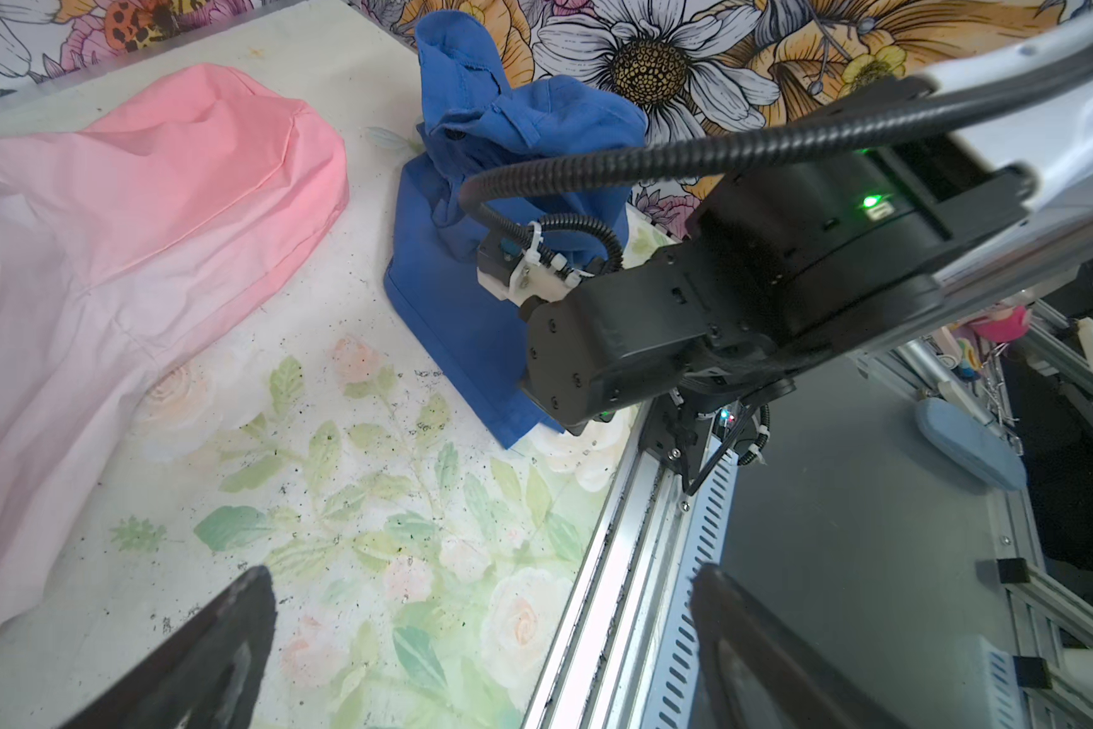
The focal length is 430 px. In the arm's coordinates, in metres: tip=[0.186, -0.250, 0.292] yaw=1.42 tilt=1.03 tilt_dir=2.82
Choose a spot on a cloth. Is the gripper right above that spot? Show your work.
Cloth: pixel (86, 251)
Where the gripper would land: (385, 616)
Gap right in the image ≈ -0.264 m
Gap up in the image ≈ 0.233 m
Image right, in the arm's axes = (cos(yaw), sin(yaw)) = (cos(1.42), sin(1.42)) = (0.150, 0.989)
Image up, in the arm's axes = (-sin(yaw), cos(yaw)) = (-0.989, 0.150)
Move = gap right * image right + gap up * image up = -0.264 * (0.150, 0.989) + 0.233 * (-0.989, 0.150) = (-0.270, -0.226) m
Goal = tip + move = (0.186, -0.250) + (-0.270, -0.226) = (-0.084, -0.476) m
Distance to move = sqrt((-0.270)^2 + (-0.226)^2) = 0.352 m
Lined up (within 0.02 m)? 0.352 >= 0.02, so no
